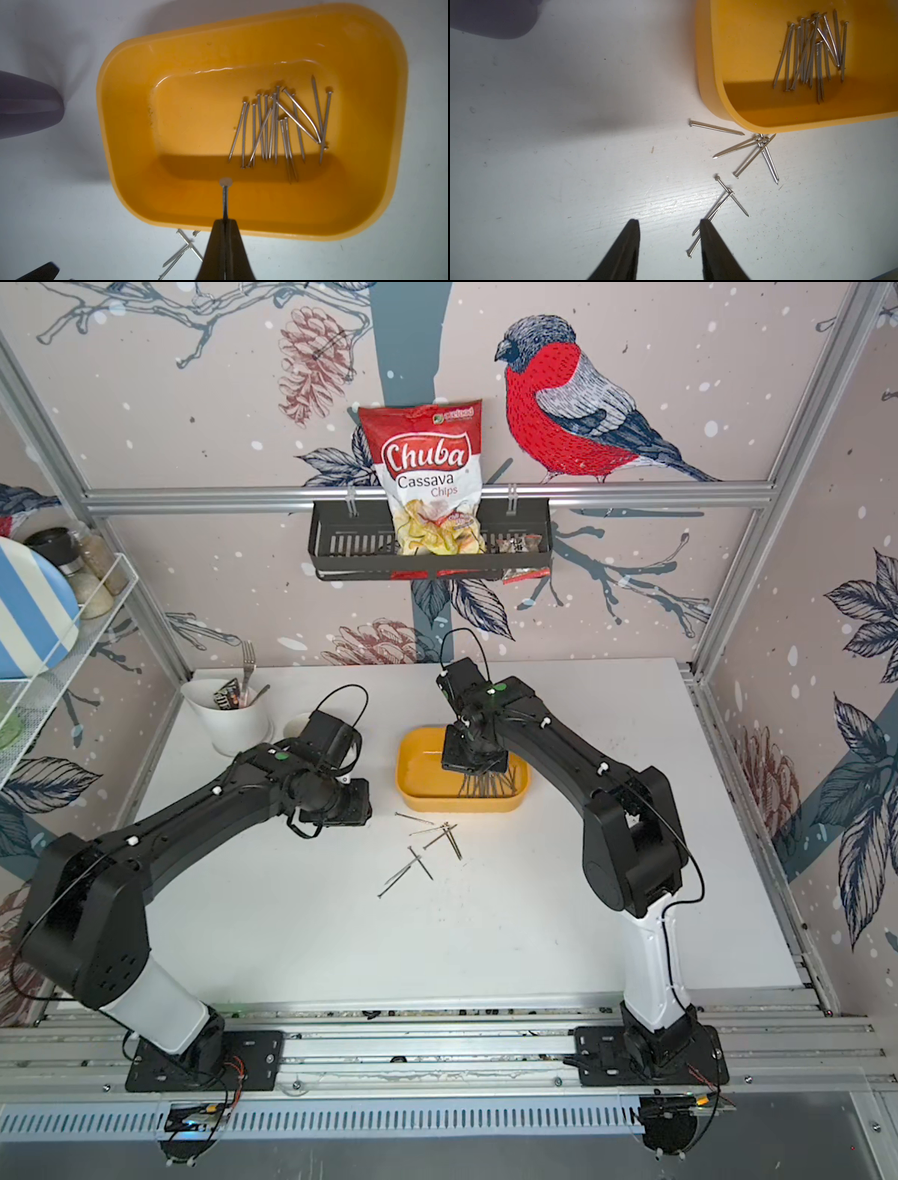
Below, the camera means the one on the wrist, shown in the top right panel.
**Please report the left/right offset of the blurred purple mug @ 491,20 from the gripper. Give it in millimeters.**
left by 118 mm

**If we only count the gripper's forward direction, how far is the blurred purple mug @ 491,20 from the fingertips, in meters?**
0.062 m

